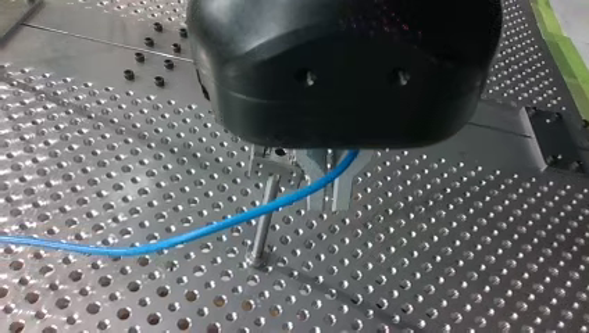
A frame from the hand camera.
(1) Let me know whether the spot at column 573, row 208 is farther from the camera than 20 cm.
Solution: Yep.
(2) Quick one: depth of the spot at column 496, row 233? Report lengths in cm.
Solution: Roughly 38.3 cm.
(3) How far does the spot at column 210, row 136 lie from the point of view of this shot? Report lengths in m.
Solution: Roughly 0.383 m.
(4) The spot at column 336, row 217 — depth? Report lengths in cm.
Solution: Roughly 35.9 cm.
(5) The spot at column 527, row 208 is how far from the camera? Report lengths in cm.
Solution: Roughly 40.6 cm.
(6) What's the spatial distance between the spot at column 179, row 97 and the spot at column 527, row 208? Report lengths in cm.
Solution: Roughly 35.3 cm.
